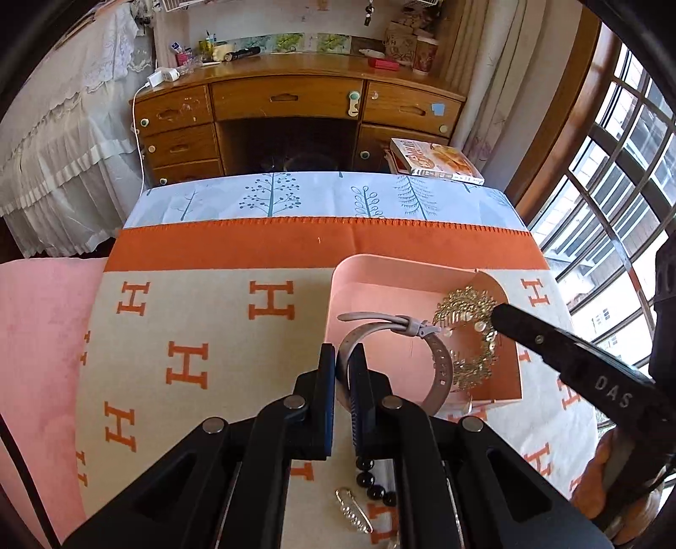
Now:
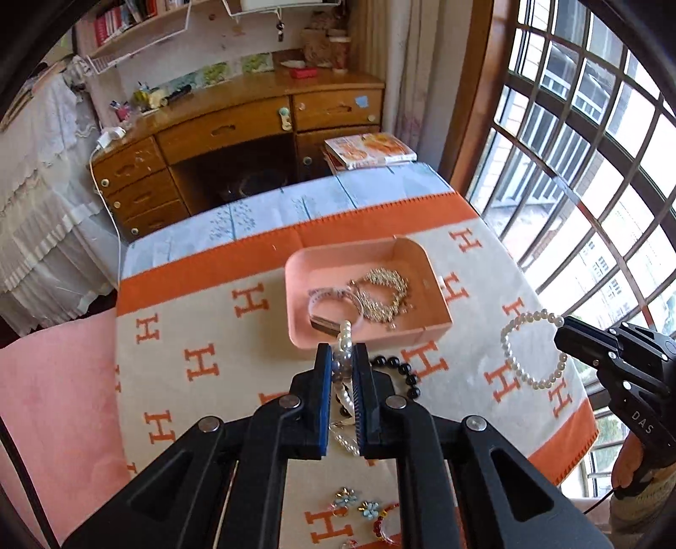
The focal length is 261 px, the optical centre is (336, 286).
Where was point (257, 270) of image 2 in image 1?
[290, 263]
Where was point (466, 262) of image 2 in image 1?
hidden
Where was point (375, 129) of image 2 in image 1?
[444, 142]
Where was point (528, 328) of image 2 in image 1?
[574, 409]
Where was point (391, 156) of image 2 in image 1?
[459, 174]
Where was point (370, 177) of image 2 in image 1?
[444, 189]
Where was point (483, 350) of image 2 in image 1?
[530, 427]
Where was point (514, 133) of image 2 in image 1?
[586, 187]
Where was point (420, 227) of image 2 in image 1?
[492, 264]
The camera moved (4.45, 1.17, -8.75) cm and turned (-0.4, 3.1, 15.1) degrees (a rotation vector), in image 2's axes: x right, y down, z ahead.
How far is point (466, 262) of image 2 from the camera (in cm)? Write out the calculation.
In image 1: hidden, so can't triangulate
Estimated depth: about 37.1 cm
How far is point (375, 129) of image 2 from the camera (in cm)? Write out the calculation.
In image 1: (444, 142)
Lens distortion: too large to triangulate
Estimated depth: about 89.1 cm
